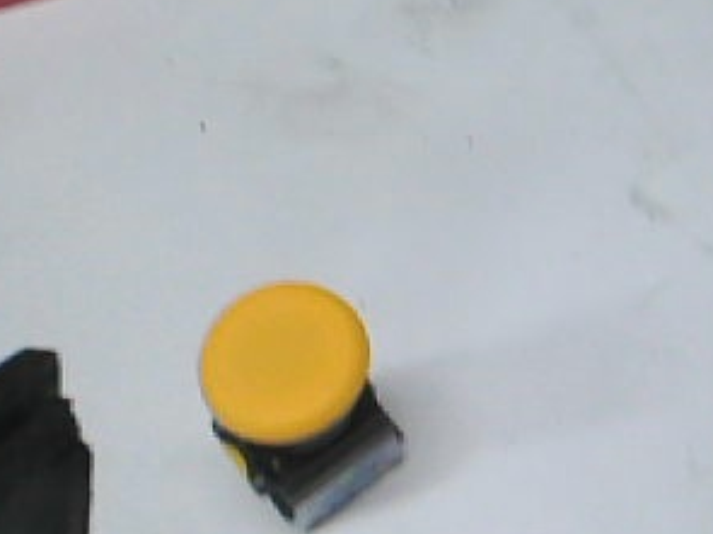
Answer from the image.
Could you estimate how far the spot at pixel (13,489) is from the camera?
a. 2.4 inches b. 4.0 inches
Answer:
b
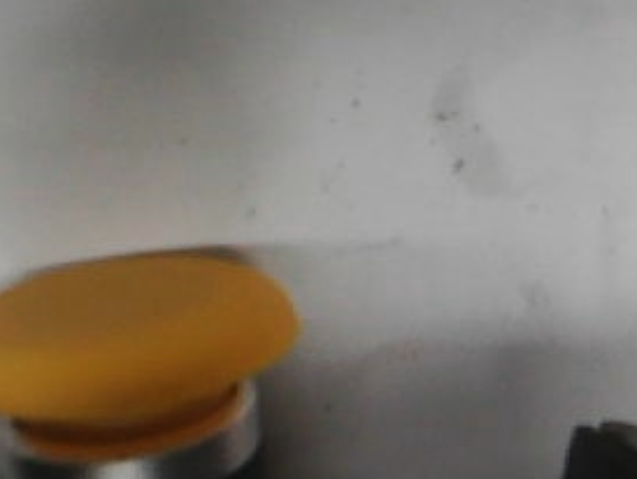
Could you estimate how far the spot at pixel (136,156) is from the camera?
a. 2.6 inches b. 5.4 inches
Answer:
b
